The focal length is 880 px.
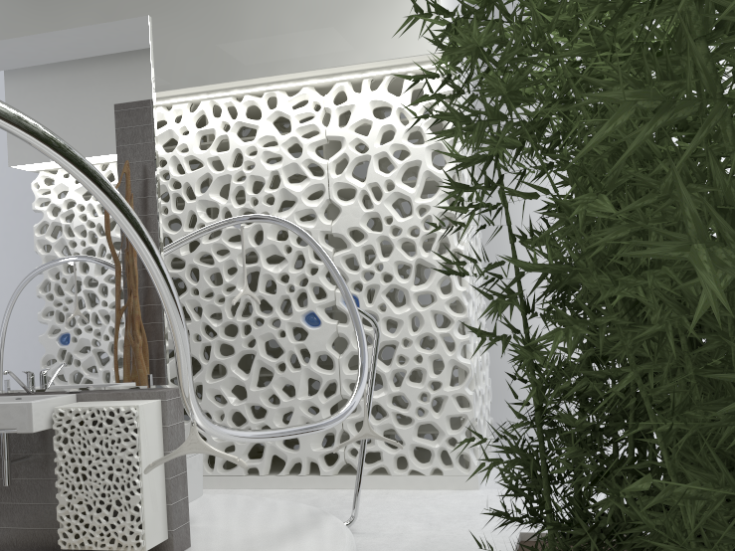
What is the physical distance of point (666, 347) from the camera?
7.40ft

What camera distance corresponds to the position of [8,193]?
4.88 metres

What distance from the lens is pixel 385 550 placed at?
4.95 metres

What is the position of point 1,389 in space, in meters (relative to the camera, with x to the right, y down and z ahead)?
(-2.06, 0.64, 4.86)

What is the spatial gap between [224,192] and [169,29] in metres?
1.48

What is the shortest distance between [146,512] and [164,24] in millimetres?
3957

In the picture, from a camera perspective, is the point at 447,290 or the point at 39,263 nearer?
the point at 39,263

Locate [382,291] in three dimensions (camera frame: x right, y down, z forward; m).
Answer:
(0.11, 0.12, 6.66)

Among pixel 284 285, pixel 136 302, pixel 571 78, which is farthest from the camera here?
pixel 284 285

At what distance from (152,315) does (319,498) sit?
239cm

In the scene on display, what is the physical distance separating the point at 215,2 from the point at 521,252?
3813mm

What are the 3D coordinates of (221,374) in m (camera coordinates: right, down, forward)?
(-1.21, 0.82, 7.24)

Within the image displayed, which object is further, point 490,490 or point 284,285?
point 284,285

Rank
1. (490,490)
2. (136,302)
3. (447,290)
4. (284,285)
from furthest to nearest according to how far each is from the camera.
(447,290), (284,285), (490,490), (136,302)

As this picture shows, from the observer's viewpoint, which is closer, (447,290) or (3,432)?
(3,432)

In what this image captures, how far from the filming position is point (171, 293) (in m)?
2.82

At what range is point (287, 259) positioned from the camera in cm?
684

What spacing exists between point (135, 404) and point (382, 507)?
2.32 meters

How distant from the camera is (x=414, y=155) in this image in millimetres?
6619

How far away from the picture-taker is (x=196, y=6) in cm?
664

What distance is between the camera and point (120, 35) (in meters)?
4.73

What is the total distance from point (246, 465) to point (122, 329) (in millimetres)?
1528

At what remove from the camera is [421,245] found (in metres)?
6.63
